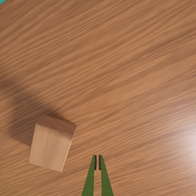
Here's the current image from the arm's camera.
hmm, the block @ 50,143... left of my hand or right?
left
